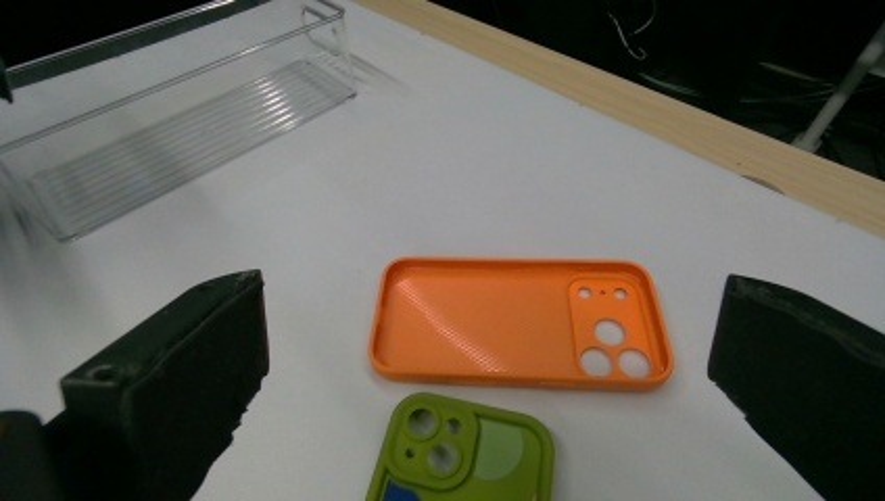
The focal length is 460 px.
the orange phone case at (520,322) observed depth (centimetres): 24.9
